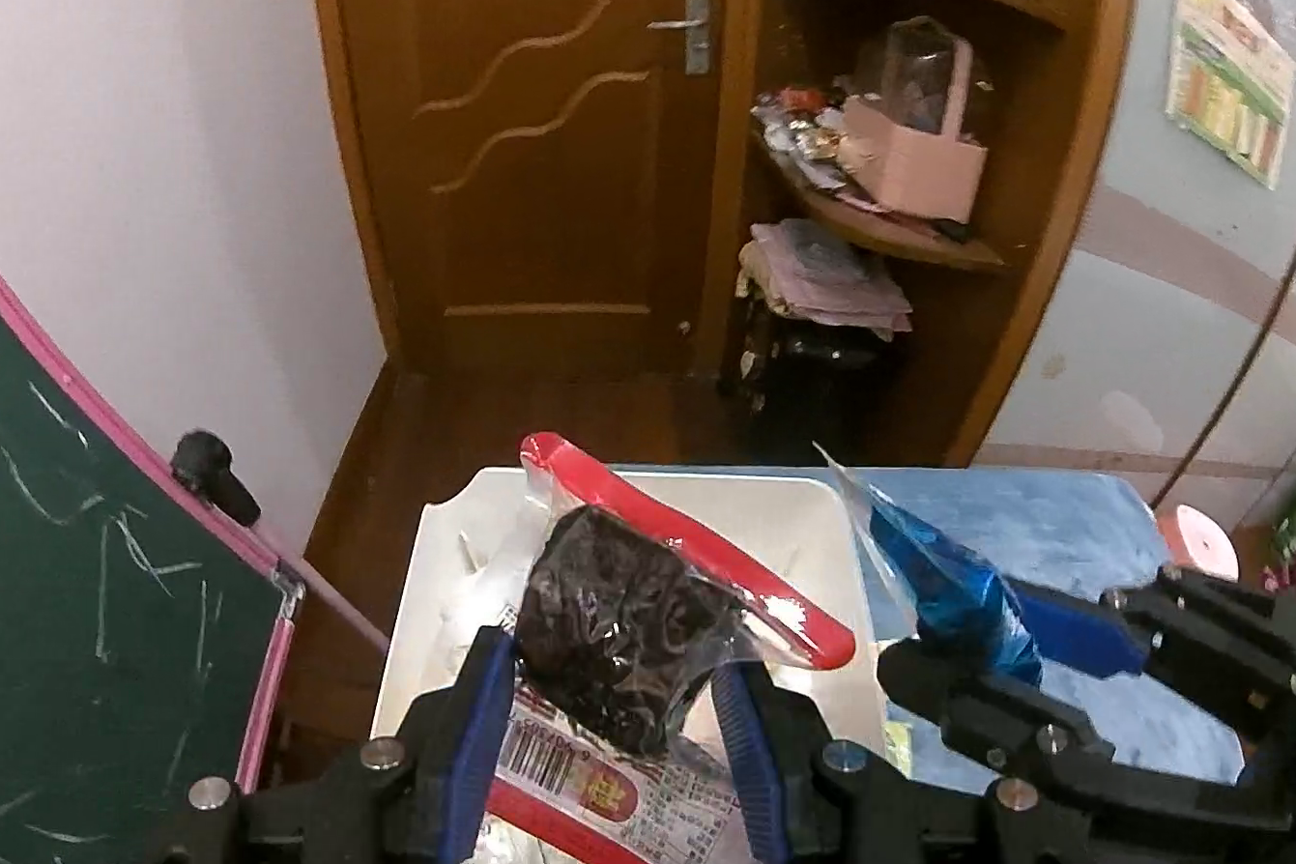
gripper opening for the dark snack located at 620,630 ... 3.9 centimeters
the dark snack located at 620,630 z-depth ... 10.5 centimeters
